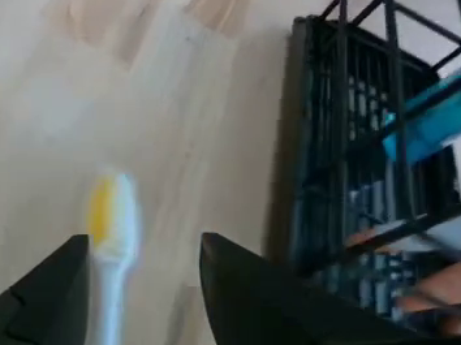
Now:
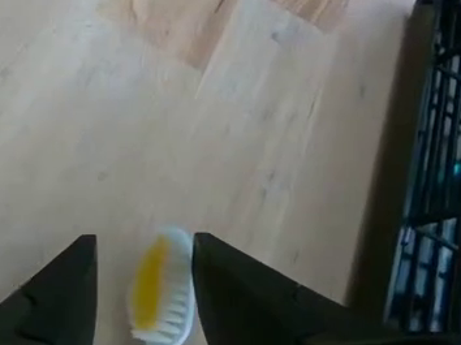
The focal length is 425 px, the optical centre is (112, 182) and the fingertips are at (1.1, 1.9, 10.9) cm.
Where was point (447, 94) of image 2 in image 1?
[320, 86]
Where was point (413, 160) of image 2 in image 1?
[300, 136]
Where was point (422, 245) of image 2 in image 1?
[314, 202]
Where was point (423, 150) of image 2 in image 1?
[307, 129]
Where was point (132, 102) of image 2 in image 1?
[73, 86]
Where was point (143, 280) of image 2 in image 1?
[91, 217]
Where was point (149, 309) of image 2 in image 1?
[97, 235]
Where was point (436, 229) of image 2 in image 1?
[325, 190]
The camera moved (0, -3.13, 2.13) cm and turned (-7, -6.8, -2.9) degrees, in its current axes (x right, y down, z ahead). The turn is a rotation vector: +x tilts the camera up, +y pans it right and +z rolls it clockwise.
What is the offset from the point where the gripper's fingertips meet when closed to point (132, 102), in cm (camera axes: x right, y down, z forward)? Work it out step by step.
In image 1: (73, 86)
Lens distortion: small
With the camera's turn undone = (73, 86) rotated by (7, 6.8, 2.9) degrees = (130, 29)
Disparity in y = 29 - 102 = -73 px
Pixels from centre = 29 - 182 = -153 px
Depth = (focal length × move down - pixels from centre × move ahead) / disparity = (425 × (-3.13) - (-153) × 2.13) / (-73) = (-1330.25 - (-325.89)) / (-73) = -1004.36 / (-73) = 13.8 cm
Right of the camera = (x - centre x) × depth / focal length = (132 - 112) × 13.8 / 425 = 0.6 cm
Down from the camera = (y - centre y) × depth / focal length = (102 - 182) × 13.8 / 425 = -2.6 cm
Offset = (right, down, depth) - fingertips = (0.6, -2.6, 13.8) - (1.1, 1.9, 10.9) = (-0.5, -4.5, 2.9) cm
Would the fingertips close on that exact spot? no
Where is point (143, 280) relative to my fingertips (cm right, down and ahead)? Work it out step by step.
In image 1: (91, 217)
Lens distortion: small
With the camera's turn undone = (91, 217) rotated by (7, 6.8, 2.9) degrees = (141, 165)
Disparity in y = 165 - 280 = -115 px
Pixels from centre = 165 - 182 = -17 px
Depth = (focal length × move down - pixels from centre × move ahead) / disparity = (425 × (-3.13) - (-17) × 2.13) / (-115) = (-1330.25 - (-36.21)) / (-115) = -1294.04 / (-115) = 11.3 cm
Right of the camera = (x - centre x) × depth / focal length = (143 - 112) × 11.3 / 425 = 0.8 cm
Down from the camera = (y - centre y) × depth / focal length = (280 - 182) × 11.3 / 425 = 2.6 cm
Offset = (right, down, depth) - fingertips = (0.8, 2.6, 11.3) - (1.1, 1.9, 10.9) = (-0.3, 0.7, 0.4) cm
Would the fingertips close on that exact spot? yes
